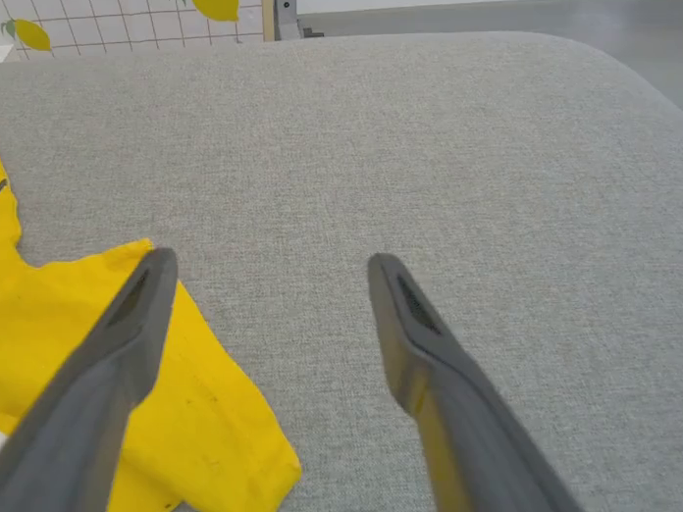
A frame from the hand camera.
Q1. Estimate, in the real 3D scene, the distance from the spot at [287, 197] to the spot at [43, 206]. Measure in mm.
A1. Approx. 133mm

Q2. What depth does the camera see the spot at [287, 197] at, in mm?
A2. Approx. 258mm

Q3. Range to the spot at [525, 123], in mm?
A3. Approx. 328mm

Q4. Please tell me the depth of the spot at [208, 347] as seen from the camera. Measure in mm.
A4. Approx. 193mm

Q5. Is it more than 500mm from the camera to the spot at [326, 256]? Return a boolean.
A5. False

